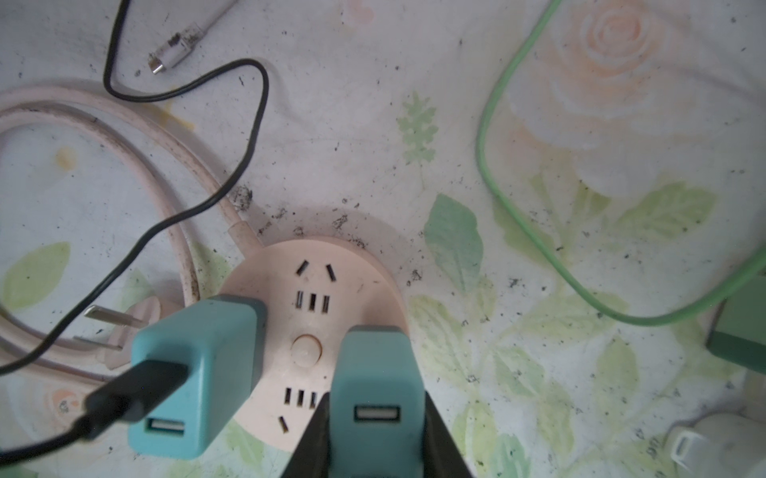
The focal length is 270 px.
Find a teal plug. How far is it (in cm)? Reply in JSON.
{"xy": [376, 392], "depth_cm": 7.0}
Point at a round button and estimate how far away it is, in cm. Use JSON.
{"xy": [307, 347], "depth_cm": 12.0}
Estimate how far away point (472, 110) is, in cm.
14.4
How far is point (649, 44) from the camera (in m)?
0.139
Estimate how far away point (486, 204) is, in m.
0.148
